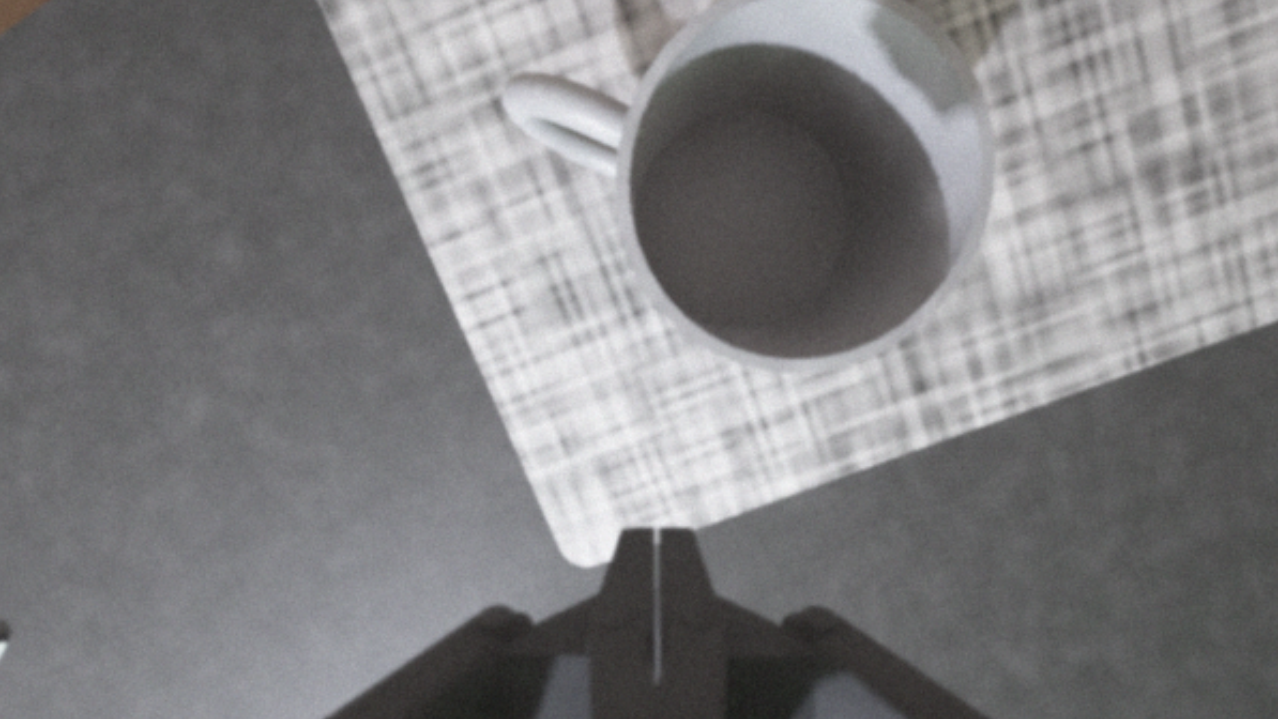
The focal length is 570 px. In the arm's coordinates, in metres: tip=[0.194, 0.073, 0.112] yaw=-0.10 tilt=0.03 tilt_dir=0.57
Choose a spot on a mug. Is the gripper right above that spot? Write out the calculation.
Mug: at (788, 170)
Where the gripper would land: (649, 423)
Error right in the picture ~ 0.050 m
Error up in the picture ~ 0.093 m
Picture right, in the arm's axes = (cos(yaw), sin(yaw)) = (cos(-0.10), sin(-0.10)) = (0.995, -0.100)
Picture up, in the arm's axes = (-sin(yaw), cos(yaw)) = (0.100, 0.995)
Move = error right * picture right + error up * picture up = 0.050 * (0.995, -0.100) + 0.093 * (0.100, 0.995) = (0.059, 0.088) m
Goal = tip + move = (0.194, 0.073) + (0.059, 0.088) = (0.253, 0.161) m
Distance to move = sqrt(0.059**2 + 0.088**2) = 0.106 m
Lined up (within 0.02 m)? 0.106 >= 0.02, so no
